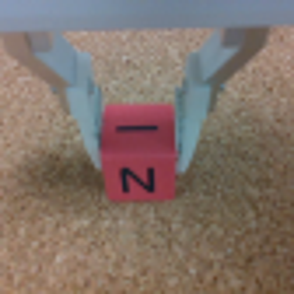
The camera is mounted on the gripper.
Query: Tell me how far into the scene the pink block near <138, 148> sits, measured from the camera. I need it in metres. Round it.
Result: around 0.16 m
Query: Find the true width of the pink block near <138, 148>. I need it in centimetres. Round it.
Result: around 3 cm
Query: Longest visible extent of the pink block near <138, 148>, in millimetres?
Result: around 45 mm
